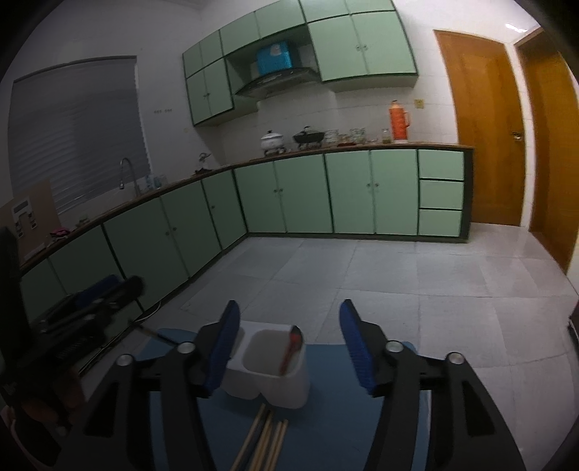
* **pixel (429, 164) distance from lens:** 129.1 cm
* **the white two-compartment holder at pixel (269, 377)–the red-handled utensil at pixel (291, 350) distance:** 4.3 cm
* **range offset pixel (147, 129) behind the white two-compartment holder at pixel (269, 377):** 139.8 cm
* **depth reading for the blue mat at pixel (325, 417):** 24.5 cm
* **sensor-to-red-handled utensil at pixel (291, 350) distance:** 24.1 cm
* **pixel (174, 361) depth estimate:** 7.1 cm
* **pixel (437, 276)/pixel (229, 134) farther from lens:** pixel (229, 134)
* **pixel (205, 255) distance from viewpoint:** 179.2 cm
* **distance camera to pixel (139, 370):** 6.7 cm
